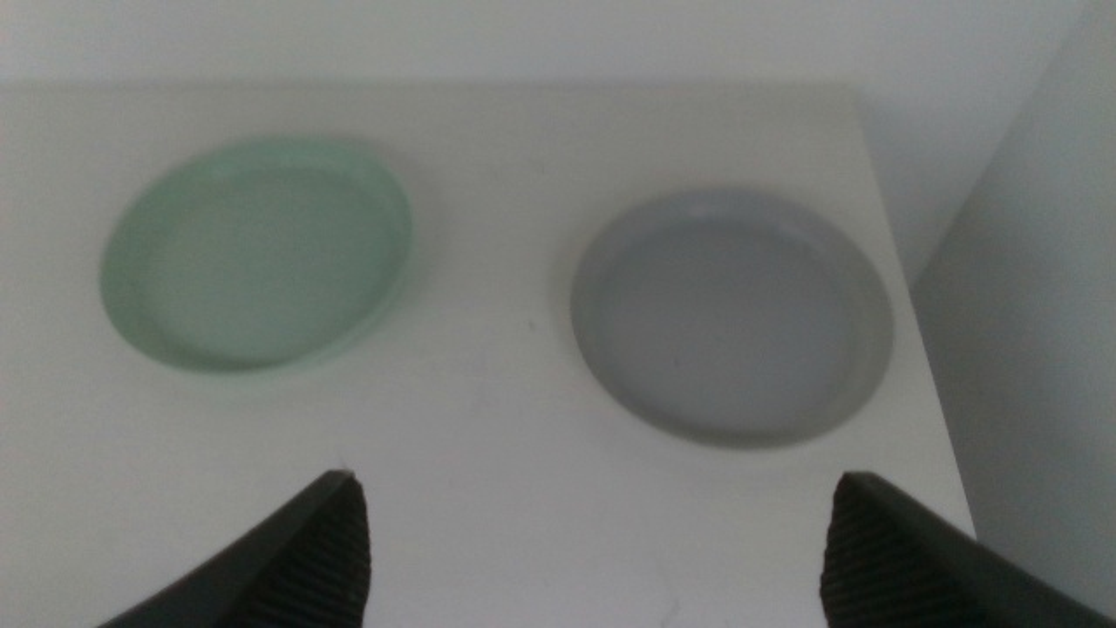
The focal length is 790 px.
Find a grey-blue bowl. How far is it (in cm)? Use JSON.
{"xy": [733, 314], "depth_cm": 47.5}
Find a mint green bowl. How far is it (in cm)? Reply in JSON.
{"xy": [258, 253], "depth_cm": 49.9}
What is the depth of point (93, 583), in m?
0.388
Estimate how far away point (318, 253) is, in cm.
49.9
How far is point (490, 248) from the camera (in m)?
0.503
